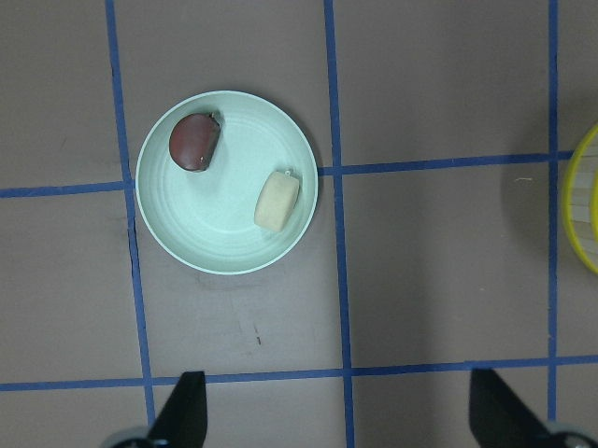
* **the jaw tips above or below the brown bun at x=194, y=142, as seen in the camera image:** Below
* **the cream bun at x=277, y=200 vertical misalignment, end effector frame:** 2.1 inches up
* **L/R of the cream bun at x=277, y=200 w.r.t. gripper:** Left
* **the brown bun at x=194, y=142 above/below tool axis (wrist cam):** 4.5 inches up
